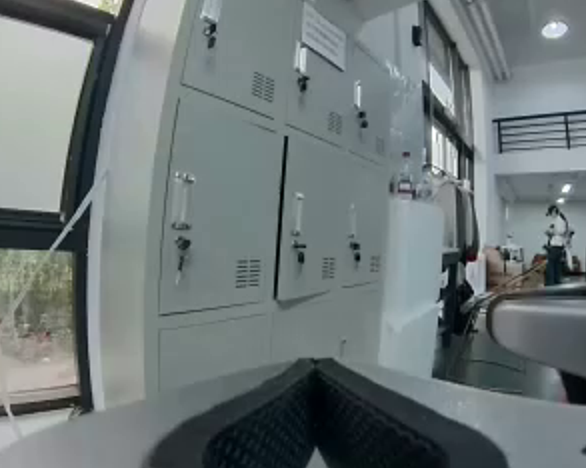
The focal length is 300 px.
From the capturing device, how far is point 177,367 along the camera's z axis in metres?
0.568

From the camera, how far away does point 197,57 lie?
555 millimetres

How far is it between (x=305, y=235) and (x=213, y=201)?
0.936 ft

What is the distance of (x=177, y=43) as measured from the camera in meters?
0.520

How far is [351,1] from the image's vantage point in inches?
65.16

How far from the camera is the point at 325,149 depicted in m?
0.853

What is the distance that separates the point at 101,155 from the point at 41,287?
56.3cm

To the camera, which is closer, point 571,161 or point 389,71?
point 389,71

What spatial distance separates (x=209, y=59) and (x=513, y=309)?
0.675 meters

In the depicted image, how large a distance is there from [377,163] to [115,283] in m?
0.925

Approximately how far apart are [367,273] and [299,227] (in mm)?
404

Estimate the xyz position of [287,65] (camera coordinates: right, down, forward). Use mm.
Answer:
(-19, -449, 734)

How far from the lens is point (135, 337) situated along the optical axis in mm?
551

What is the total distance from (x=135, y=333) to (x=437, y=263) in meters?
1.368

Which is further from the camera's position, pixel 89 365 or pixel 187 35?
pixel 89 365

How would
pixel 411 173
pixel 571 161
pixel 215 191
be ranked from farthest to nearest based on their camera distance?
pixel 571 161, pixel 411 173, pixel 215 191

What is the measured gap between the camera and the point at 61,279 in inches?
39.95

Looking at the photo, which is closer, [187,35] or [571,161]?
[187,35]

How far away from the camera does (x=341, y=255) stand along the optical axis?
92.8 cm

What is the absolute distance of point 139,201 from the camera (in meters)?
0.561

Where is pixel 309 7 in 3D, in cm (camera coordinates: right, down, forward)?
(4.2, -68.9, 77.7)

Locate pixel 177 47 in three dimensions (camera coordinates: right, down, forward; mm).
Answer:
(-236, -370, 522)

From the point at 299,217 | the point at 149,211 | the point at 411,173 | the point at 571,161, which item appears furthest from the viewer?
the point at 571,161
